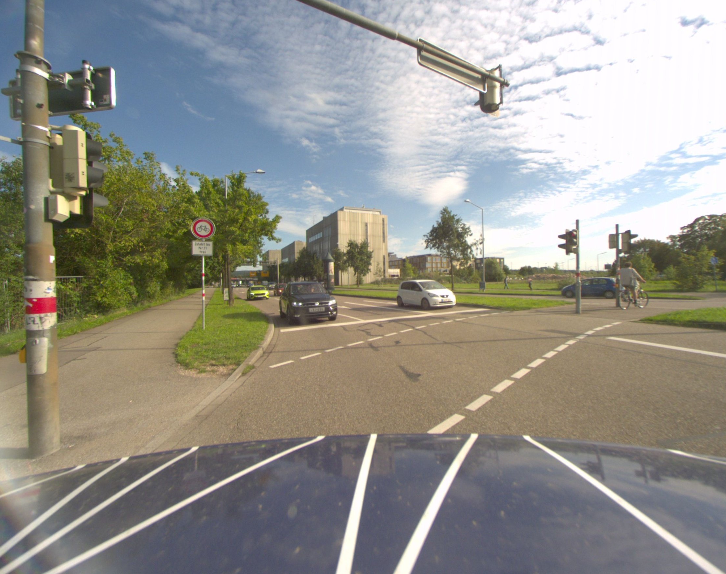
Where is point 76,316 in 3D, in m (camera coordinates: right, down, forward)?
(-11.68, 1.18, 12.66)

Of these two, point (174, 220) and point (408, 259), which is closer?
point (174, 220)

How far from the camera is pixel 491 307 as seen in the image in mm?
13688

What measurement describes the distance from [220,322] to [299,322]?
3696 mm

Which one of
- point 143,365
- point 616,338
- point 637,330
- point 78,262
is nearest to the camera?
point 143,365

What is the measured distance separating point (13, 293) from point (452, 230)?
112ft

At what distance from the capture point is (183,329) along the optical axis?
10.9 meters

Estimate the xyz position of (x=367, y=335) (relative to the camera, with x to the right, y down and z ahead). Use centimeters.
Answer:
(17, 150, 925)

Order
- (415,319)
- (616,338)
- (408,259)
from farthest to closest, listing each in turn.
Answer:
1. (408,259)
2. (415,319)
3. (616,338)

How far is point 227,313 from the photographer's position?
15.8 metres

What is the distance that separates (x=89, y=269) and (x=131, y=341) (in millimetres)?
6660

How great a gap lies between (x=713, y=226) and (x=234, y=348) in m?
104

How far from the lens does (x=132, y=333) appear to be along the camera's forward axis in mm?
10427

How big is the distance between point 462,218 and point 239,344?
33982 millimetres

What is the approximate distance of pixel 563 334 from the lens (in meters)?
7.86

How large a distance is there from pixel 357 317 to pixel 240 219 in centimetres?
838

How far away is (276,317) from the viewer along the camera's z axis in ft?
49.9

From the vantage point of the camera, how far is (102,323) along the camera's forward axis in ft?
39.9

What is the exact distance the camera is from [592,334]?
7664 mm

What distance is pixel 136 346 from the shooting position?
8197 mm

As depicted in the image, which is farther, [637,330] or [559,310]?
[559,310]

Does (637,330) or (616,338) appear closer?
(616,338)

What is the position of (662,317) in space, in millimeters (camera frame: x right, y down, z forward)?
(10501, 1050, 9990)
